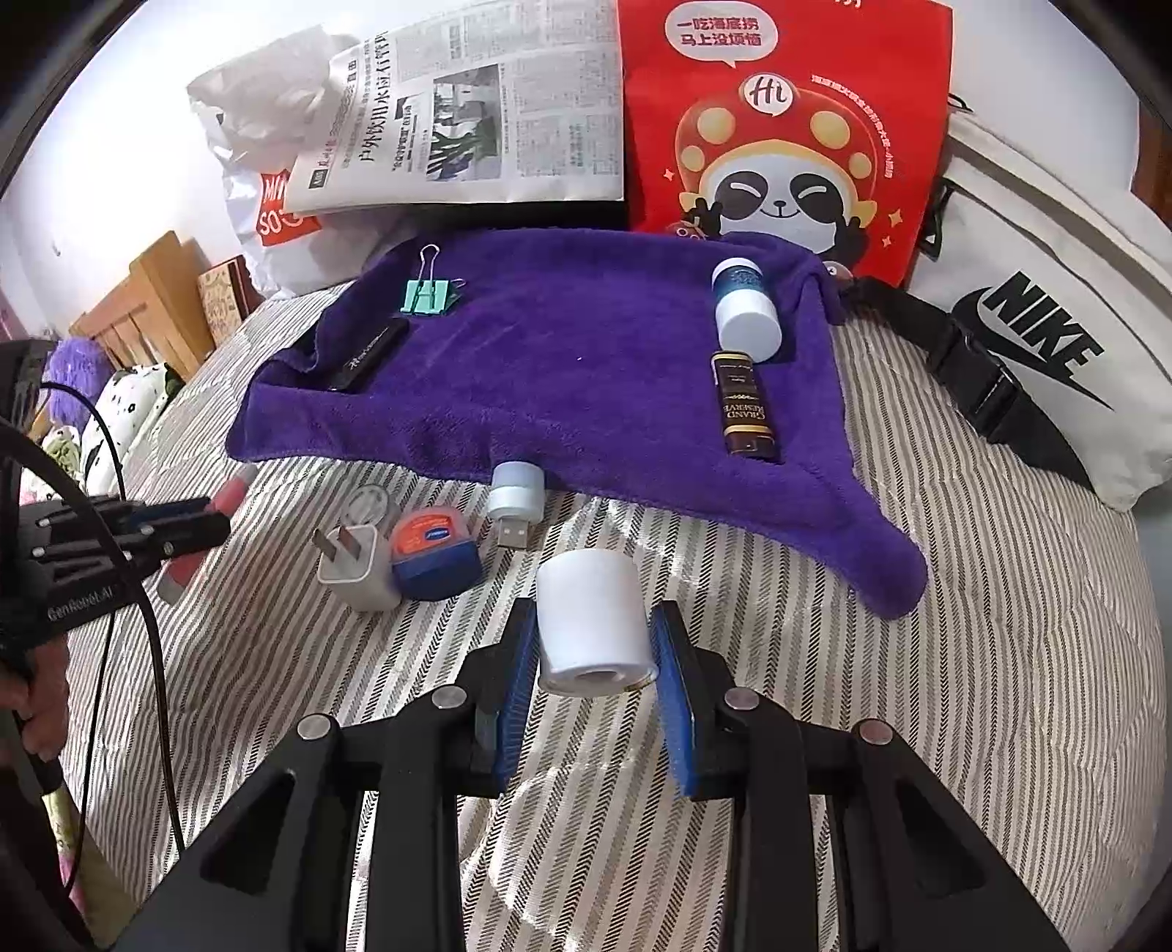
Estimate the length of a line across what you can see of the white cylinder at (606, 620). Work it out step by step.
Actual span: about 2.6 cm
Endpoints: (539, 631), (645, 614)
Span in pixels = sqrt((645 - 539)^2 + (631 - 614)^2) = 107 px
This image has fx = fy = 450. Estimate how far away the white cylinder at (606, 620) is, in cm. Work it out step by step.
Distance = focal length * actual span / span in pixels = 450 * 2.6 / 107 = 10.9 cm
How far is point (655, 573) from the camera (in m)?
0.176
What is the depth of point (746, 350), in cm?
23.4
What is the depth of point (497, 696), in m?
0.078
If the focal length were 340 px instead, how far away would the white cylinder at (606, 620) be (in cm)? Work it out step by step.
Distance = focal length * actual span / span in pixels = 340 * 2.6 / 107 = 8.3 cm
